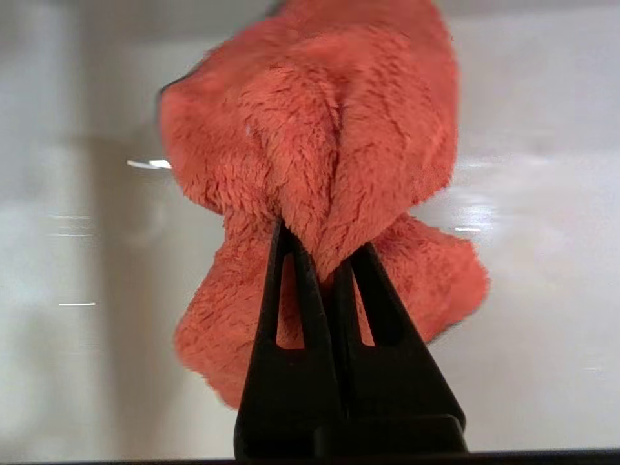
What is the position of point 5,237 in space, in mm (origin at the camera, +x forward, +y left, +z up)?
(272, 208, -3)

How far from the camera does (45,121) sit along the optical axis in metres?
0.237

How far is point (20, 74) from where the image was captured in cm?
23.4

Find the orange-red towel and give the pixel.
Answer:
(319,148)

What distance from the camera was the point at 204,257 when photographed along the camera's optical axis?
23.7cm

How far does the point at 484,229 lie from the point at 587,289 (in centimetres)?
6.2

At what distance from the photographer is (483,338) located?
0.760ft

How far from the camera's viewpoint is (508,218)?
0.225m

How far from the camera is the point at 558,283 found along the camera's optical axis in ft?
0.744

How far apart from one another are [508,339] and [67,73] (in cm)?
29.0

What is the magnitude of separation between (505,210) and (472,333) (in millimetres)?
69

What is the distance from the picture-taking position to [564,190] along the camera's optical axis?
223 mm

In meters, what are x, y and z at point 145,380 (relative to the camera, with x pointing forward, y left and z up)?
(0.251, 0.102, -0.091)

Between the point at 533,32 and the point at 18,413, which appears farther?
the point at 18,413

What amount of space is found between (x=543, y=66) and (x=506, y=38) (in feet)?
0.078

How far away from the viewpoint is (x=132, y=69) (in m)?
0.227
